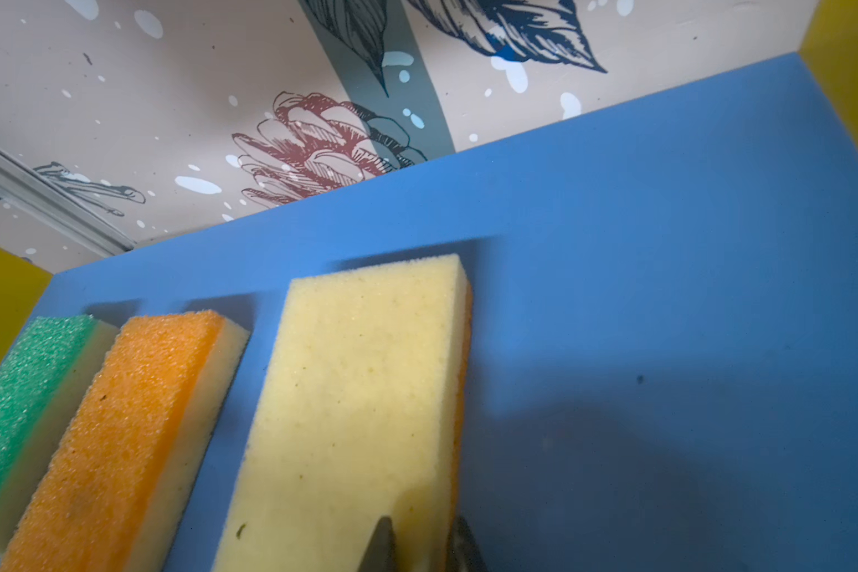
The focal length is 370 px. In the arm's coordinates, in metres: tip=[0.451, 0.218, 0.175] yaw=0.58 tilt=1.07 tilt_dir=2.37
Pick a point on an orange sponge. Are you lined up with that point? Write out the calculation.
Orange sponge: pixel (121, 455)
Where the gripper would land if lowered straight down: (417, 535)
Error right in the image: about -0.130 m
Error up in the image: about 0.030 m
Image right, in the arm's axes = (cos(yaw), sin(yaw)) = (cos(0.58), sin(0.58)) = (0.836, 0.548)
Image up, in the arm's axes = (-sin(yaw), cos(yaw)) = (-0.548, 0.836)
Move = error right * image right + error up * image up = -0.130 * (0.836, 0.548) + 0.030 * (-0.548, 0.836) = (-0.125, -0.046) m
New position = tip + move = (0.451, 0.218) + (-0.125, -0.046) = (0.326, 0.172) m
Length of the move = sqrt((-0.125)^2 + (-0.046)^2) = 0.133 m
Lined up (within 0.02 m)? 0.133 >= 0.02, so no
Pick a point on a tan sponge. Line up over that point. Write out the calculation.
Tan sponge: pixel (352, 427)
Where the gripper would land if lowered straight down: (417, 535)
Error right in the image: about -0.018 m
Error up in the image: about 0.026 m
Image right, in the arm's axes = (cos(yaw), sin(yaw)) = (cos(0.58), sin(0.58)) = (0.836, 0.548)
Image up, in the arm's axes = (-sin(yaw), cos(yaw)) = (-0.548, 0.836)
Move = error right * image right + error up * image up = -0.018 * (0.836, 0.548) + 0.026 * (-0.548, 0.836) = (-0.029, 0.012) m
New position = tip + move = (0.451, 0.218) + (-0.029, 0.012) = (0.422, 0.230) m
Length of the move = sqrt((-0.029)^2 + 0.012^2) = 0.031 m
Already lined up (within 0.02 m)? 0.031 >= 0.02, so no
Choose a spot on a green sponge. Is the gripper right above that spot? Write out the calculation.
Green sponge: pixel (1, 427)
Where the gripper would land if lowered straight down: (417, 535)
Error right in the image: about -0.244 m
Error up in the image: about 0.056 m
Image right, in the arm's axes = (cos(yaw), sin(yaw)) = (cos(0.58), sin(0.58)) = (0.836, 0.548)
Image up, in the arm's axes = (-sin(yaw), cos(yaw)) = (-0.548, 0.836)
Move = error right * image right + error up * image up = -0.244 * (0.836, 0.548) + 0.056 * (-0.548, 0.836) = (-0.235, -0.087) m
New position = tip + move = (0.451, 0.218) + (-0.235, -0.087) = (0.216, 0.131) m
Length of the move = sqrt((-0.235)^2 + (-0.087)^2) = 0.251 m
Lined up (within 0.02 m)? 0.251 >= 0.02, so no
